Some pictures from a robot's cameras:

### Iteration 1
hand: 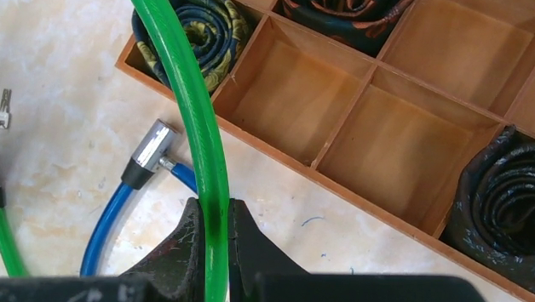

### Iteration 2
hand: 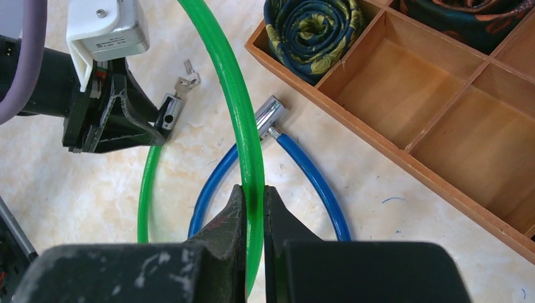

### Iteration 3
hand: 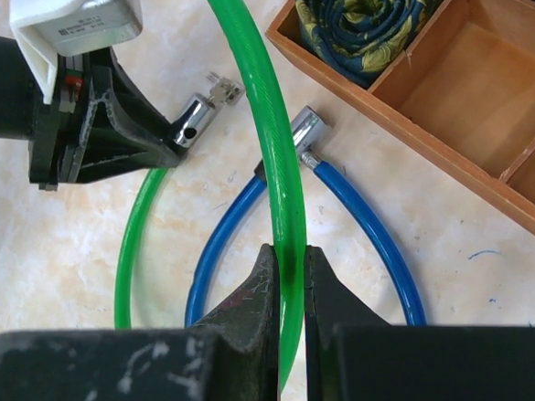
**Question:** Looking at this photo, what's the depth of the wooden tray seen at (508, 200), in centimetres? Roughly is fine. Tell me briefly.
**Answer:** Close to 18 cm.

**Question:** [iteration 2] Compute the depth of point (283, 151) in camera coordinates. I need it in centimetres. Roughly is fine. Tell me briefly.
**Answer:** Its depth is about 28 cm.

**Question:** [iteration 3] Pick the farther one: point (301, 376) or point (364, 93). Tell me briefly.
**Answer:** Point (301, 376) is farther.

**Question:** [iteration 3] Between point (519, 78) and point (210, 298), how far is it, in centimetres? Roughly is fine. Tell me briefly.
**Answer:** About 26 cm.

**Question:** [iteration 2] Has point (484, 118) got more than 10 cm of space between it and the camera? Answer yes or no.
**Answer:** Yes.

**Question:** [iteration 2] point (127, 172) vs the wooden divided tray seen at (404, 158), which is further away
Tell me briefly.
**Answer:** Point (127, 172) is farther.

